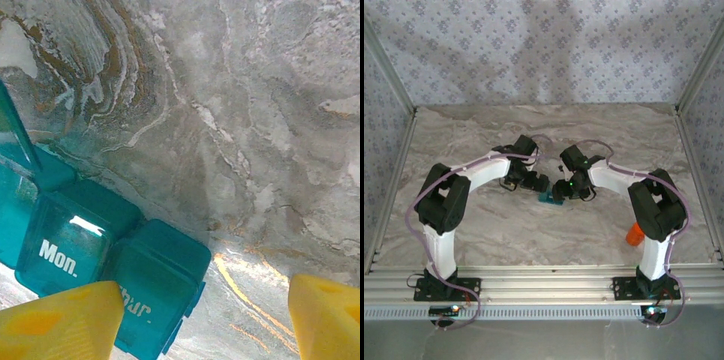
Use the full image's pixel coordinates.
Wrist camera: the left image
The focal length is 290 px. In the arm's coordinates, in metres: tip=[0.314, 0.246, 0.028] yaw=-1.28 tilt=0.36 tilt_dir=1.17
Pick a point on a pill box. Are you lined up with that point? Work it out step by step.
Pill box: at (71, 241)
Where the gripper would land: (202, 291)
Error right in the picture ≈ -0.039 m
Error up in the picture ≈ 0.018 m
Picture right, in the arm's axes = (cos(yaw), sin(yaw)) = (cos(-1.28), sin(-1.28)) = (0.287, -0.958)
Picture up, in the arm's axes = (-sin(yaw), cos(yaw)) = (0.958, 0.287)
Move = error right × picture right + error up × picture up = -0.039 × (0.287, -0.958) + 0.018 × (0.958, 0.287) = (0.006, 0.043) m
Target = tip + move = (0.314, 0.246) + (0.006, 0.043) = (0.320, 0.289) m
Distance to move = √(0.006² + 0.043²) = 0.043 m
Lined up (within 0.02 m)? 0.043 ≥ 0.02, so no
